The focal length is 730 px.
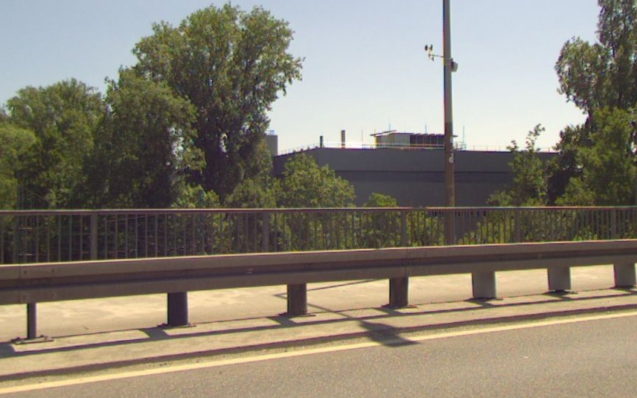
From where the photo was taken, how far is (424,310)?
7.89 meters

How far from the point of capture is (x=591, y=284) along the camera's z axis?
10149 millimetres

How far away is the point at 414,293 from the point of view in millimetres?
9100

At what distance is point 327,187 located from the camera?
2505 inches

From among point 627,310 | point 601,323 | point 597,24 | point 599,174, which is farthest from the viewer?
point 597,24

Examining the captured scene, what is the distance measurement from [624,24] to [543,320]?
80868 millimetres

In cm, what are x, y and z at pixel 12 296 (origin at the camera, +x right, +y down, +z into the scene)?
(-244, 75, 571)

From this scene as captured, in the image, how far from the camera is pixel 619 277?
10.4m

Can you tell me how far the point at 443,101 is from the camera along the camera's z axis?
12.7m

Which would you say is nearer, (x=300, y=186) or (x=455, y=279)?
(x=455, y=279)

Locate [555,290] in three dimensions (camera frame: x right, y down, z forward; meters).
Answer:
(2.99, 1.11, 9.54)

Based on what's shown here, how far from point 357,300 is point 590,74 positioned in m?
79.0

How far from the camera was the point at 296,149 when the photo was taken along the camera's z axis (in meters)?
68.6

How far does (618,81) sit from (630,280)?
241 ft

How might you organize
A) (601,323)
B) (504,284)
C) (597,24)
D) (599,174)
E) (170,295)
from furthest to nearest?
(597,24) > (599,174) > (504,284) > (601,323) > (170,295)

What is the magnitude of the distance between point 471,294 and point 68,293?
4.95m

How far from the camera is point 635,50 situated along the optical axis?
251ft

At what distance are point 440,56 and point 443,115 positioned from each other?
3.25 feet

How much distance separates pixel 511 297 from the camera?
886 cm

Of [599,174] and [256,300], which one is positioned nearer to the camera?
[256,300]

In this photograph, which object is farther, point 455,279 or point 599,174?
point 599,174

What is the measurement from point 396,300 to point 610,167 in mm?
47744

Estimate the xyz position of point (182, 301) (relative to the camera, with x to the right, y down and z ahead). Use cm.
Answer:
(-152, 110, 810)
